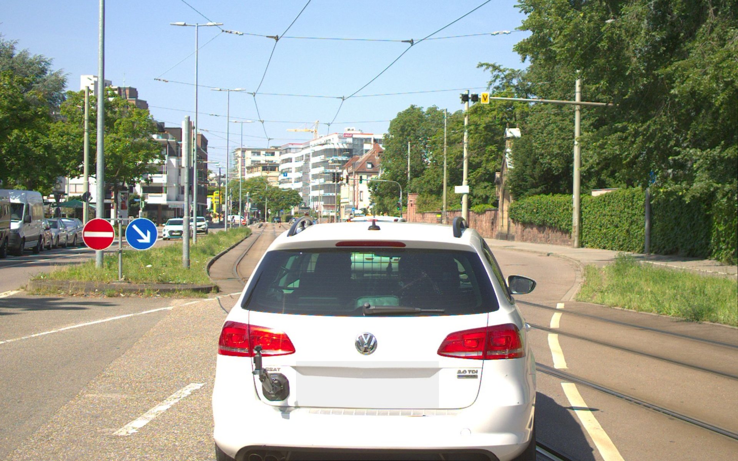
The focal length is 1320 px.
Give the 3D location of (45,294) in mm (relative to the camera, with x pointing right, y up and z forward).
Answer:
(-5503, -1173, 22604)

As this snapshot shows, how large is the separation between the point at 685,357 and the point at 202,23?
160ft

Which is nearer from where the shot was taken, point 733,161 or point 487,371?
point 487,371

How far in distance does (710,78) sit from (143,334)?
20.8 meters

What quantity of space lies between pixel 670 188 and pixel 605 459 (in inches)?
1313

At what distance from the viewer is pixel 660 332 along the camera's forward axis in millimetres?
17350

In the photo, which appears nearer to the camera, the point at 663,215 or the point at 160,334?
the point at 160,334

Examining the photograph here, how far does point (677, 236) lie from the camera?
47364mm

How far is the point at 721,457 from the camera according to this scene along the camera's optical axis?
26.4 ft

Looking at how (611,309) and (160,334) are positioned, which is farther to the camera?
(611,309)

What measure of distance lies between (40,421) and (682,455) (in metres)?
4.42

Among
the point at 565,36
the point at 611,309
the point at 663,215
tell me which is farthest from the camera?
the point at 663,215

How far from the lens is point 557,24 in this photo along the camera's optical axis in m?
40.4

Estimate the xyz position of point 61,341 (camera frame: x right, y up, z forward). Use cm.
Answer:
(-342, -129, 1478)

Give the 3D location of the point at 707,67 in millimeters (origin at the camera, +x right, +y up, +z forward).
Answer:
(9626, 4454, 37198)

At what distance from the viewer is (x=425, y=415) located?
6.11 meters

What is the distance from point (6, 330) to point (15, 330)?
0.38ft

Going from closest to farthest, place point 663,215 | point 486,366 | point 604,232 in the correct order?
point 486,366 → point 663,215 → point 604,232

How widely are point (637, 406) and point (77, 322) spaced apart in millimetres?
9674

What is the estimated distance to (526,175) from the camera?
75940 mm

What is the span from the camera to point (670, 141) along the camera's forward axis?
39663 mm

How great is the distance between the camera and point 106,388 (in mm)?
11143

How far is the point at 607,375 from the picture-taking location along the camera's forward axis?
40.7 ft
